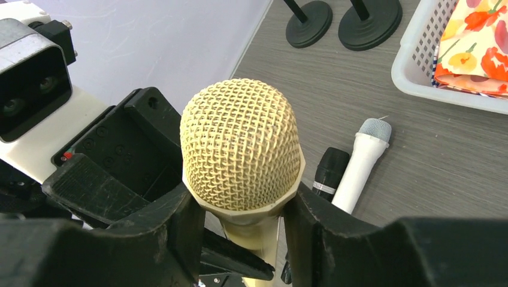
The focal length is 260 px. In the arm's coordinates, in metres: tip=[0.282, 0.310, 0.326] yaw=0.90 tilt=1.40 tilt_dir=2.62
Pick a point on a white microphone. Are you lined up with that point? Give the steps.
White microphone: pixel (374, 133)
Spot straight below the gripper: (388, 235)
Gap right in the image ≈ 0.024 m, after correcting for the viewing angle (in raw pixels, the point is left of the landing spot)
Gap up in the image ≈ 0.135 m
Image right, in the arm's axes = (cos(yaw), sin(yaw)) = (cos(0.90), sin(0.90)) = (0.622, 0.783)
Image up, in the arm's axes = (-sin(yaw), cos(yaw)) = (-0.783, 0.622)
Move = gap right × image right + gap up × image up = 0.024 × (0.622, 0.783) + 0.135 × (-0.783, 0.622) = (-0.091, 0.103) m
New position = tip + move = (0.282, 0.310) + (-0.091, 0.103) = (0.191, 0.413) m
Length of the move = √((-0.091)² + 0.103²) = 0.137 m
Lined up (within 0.02 m)? 0.137 ≥ 0.02, so no
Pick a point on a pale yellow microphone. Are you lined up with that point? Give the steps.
Pale yellow microphone: pixel (244, 161)
Spot straight below the gripper: (388, 235)
Gap right in the image ≈ 0.043 m, after correcting for the viewing angle (in raw pixels, the point is left of the landing spot)
Gap up in the image ≈ -0.018 m, after correcting for the viewing angle (in raw pixels, the point is above the landing spot)
Image right, in the arm's axes = (cos(yaw), sin(yaw)) = (cos(0.90), sin(0.90)) = (0.622, 0.783)
Image up, in the arm's axes = (-sin(yaw), cos(yaw)) = (-0.783, 0.622)
Move = gap right × image right + gap up × image up = 0.043 × (0.622, 0.783) + (-0.018) × (-0.783, 0.622) = (0.041, 0.022) m
New position = tip + move = (0.282, 0.310) + (0.041, 0.022) = (0.323, 0.332) m
Length of the move = √(0.041² + 0.022²) = 0.047 m
Lined up (within 0.02 m)? 0.047 ≥ 0.02, so no
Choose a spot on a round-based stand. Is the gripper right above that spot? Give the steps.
Round-based stand: pixel (362, 34)
Spot straight below the gripper: (388, 235)
Gap right in the image ≈ 0.042 m, after correcting for the viewing angle (in raw pixels, the point is left of the landing spot)
Gap up in the image ≈ 0.344 m
Image right, in the arm's axes = (cos(yaw), sin(yaw)) = (cos(0.90), sin(0.90)) = (0.622, 0.783)
Image up, in the arm's axes = (-sin(yaw), cos(yaw)) = (-0.783, 0.622)
Move = gap right × image right + gap up × image up = 0.042 × (0.622, 0.783) + 0.344 × (-0.783, 0.622) = (-0.243, 0.247) m
New position = tip + move = (0.282, 0.310) + (-0.243, 0.247) = (0.039, 0.557) m
Length of the move = √((-0.243)² + 0.247²) = 0.346 m
Lined up (within 0.02 m)? 0.346 ≥ 0.02, so no
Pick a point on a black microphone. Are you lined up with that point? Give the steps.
Black microphone: pixel (332, 165)
Spot straight below the gripper: (388, 235)
Gap right in the image ≈ -0.050 m
Gap up in the image ≈ 0.106 m
Image right, in the arm's axes = (cos(yaw), sin(yaw)) = (cos(0.90), sin(0.90)) = (0.622, 0.783)
Image up, in the arm's axes = (-sin(yaw), cos(yaw)) = (-0.783, 0.622)
Move = gap right × image right + gap up × image up = -0.050 × (0.622, 0.783) + 0.106 × (-0.783, 0.622) = (-0.114, 0.027) m
New position = tip + move = (0.282, 0.310) + (-0.114, 0.027) = (0.168, 0.337) m
Length of the move = √((-0.114)² + 0.027²) = 0.117 m
Lined up (within 0.02 m)? 0.117 ≥ 0.02, so no
